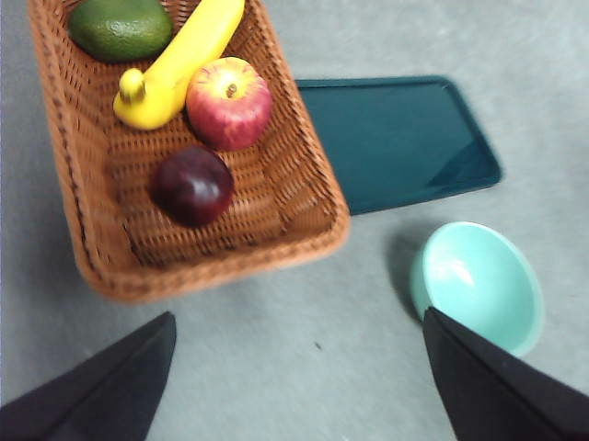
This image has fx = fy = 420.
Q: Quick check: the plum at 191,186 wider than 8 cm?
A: No
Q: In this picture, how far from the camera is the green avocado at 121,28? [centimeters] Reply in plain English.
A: From where the picture was taken, the green avocado at 121,28 is about 34 cm away.
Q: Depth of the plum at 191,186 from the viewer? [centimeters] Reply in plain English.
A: Along the camera's viewing axis, the plum at 191,186 is 30 cm out.
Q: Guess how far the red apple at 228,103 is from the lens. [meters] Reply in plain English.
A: The depth of the red apple at 228,103 is 0.33 m.
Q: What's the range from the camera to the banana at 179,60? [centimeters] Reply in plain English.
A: From the lens, the banana at 179,60 is about 35 cm away.
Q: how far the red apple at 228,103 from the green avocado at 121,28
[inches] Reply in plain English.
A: The actual distance between the red apple at 228,103 and the green avocado at 121,28 is close to 4 in.
